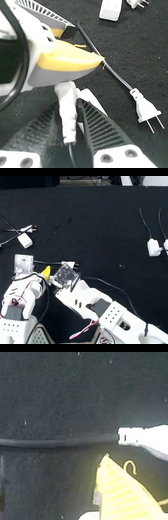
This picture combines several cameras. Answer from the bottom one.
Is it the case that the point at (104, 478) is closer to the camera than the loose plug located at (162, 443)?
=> yes
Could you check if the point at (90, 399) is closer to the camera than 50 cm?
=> yes
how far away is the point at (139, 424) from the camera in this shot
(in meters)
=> 0.215 m
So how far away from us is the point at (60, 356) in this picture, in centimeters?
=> 23.0 cm
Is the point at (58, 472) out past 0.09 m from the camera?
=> yes
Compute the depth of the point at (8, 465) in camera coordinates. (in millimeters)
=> 188 mm
